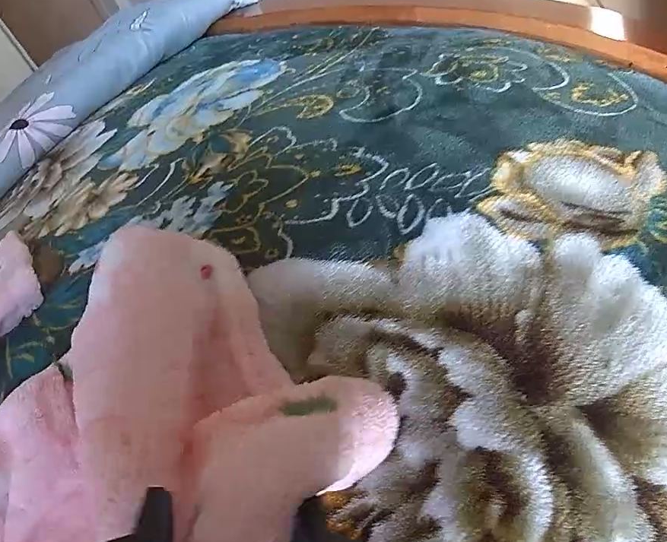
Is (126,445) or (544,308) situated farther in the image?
(544,308)

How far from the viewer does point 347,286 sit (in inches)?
8.51

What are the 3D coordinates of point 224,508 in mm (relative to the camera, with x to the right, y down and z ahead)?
(-27, 62, 107)

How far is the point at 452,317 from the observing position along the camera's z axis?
0.191m

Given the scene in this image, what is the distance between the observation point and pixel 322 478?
0.116m

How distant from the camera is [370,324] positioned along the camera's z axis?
19.8cm

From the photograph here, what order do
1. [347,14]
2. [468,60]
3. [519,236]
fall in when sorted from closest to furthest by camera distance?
[519,236] → [468,60] → [347,14]

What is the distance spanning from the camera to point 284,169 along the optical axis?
0.296m

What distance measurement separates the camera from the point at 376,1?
1.742ft

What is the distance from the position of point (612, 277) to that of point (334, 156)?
0.582 feet

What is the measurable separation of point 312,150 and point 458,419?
0.205 meters

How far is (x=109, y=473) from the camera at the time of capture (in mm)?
125

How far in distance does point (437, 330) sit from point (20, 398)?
185 mm

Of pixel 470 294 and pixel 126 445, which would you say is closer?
pixel 126 445

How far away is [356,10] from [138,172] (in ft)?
1.189

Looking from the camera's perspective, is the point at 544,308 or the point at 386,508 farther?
the point at 544,308

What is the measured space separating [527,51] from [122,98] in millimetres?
519

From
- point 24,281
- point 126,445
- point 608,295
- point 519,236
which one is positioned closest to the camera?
point 126,445

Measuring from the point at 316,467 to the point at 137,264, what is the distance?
115 millimetres

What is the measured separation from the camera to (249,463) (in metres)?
0.115

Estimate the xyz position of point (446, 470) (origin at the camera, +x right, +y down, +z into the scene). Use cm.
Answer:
(4.2, 6.6, 14.7)

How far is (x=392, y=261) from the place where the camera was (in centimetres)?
22.0

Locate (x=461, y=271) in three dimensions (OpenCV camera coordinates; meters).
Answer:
(0.058, -0.002, 0.205)
